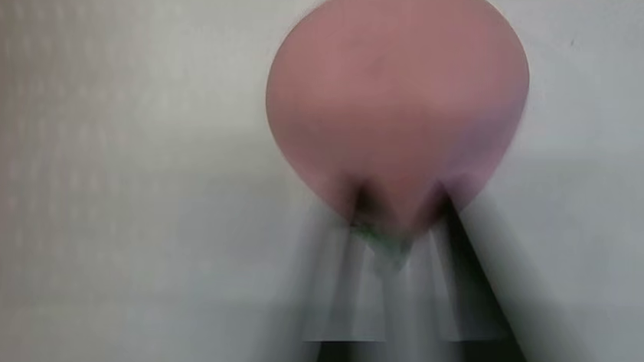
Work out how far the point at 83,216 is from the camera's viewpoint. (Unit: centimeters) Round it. 15
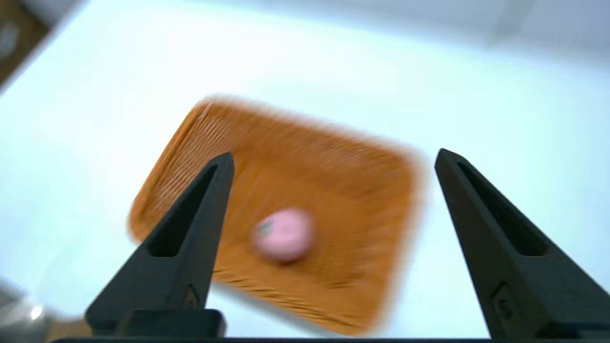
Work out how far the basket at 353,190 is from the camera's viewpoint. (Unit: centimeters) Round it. 38
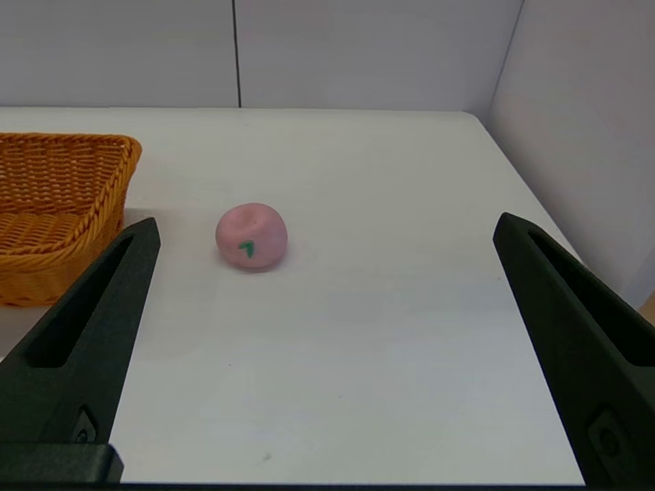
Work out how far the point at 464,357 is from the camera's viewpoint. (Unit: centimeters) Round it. 31
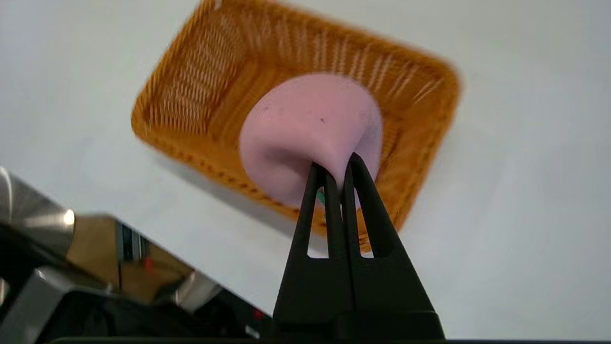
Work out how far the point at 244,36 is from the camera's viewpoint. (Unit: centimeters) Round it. 38
